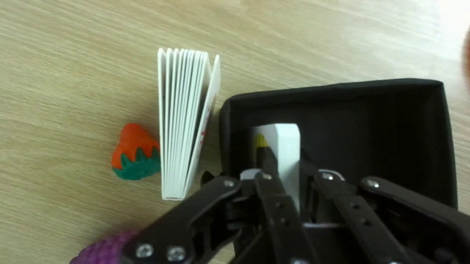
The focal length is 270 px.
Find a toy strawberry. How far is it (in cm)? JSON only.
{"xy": [136, 152], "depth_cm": 21.1}
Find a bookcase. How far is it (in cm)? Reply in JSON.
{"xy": [381, 136], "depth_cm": 25.9}
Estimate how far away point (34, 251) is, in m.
0.252
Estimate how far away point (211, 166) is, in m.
0.257
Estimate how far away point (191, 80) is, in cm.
15.7
